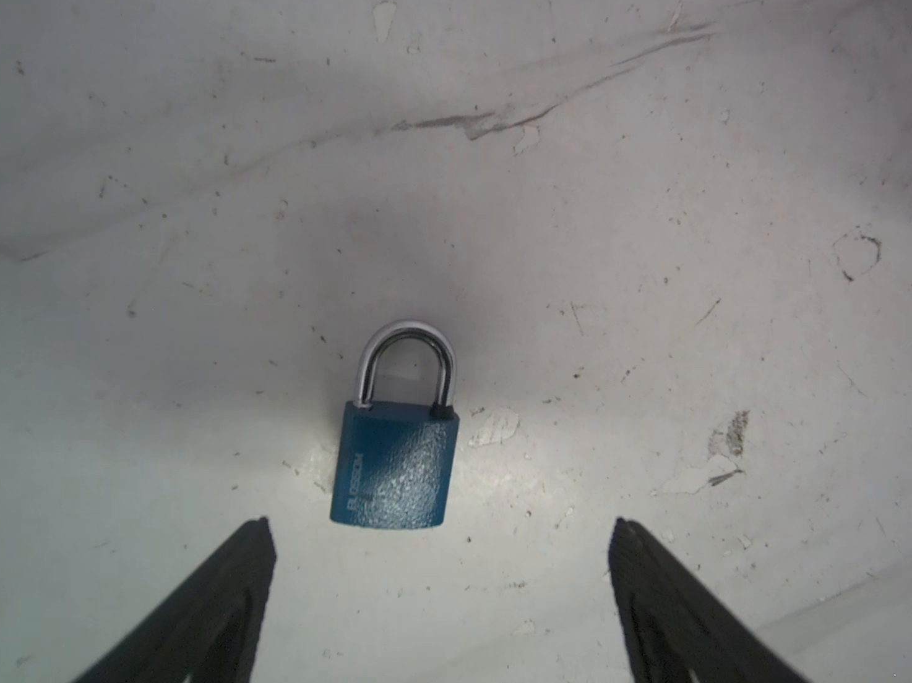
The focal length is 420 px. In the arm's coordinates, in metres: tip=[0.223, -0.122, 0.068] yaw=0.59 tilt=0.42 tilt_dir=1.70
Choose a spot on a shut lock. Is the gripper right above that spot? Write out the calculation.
Shut lock: at (393, 465)
Going straight down, the gripper lands at: (417, 468)
Offset right in the image ~ -0.007 m
Offset up in the image ~ 0.001 m
Image right, in the arm's axes = (cos(yaw), sin(yaw)) = (cos(0.59), sin(0.59)) = (0.831, 0.556)
Image up, in the arm's axes = (-sin(yaw), cos(yaw)) = (-0.556, 0.831)
Move = offset right * image right + offset up * image up = -0.007 * (0.831, 0.556) + 0.001 * (-0.556, 0.831) = (-0.006, -0.003) m
New position = tip + move = (0.223, -0.122) + (-0.006, -0.003) = (0.217, -0.125) m
Length of the move = sqrt((-0.006)**2 + (-0.003)**2) = 0.007 m
Lined up (within 0.02 m)? 0.007 < 0.02, so yes
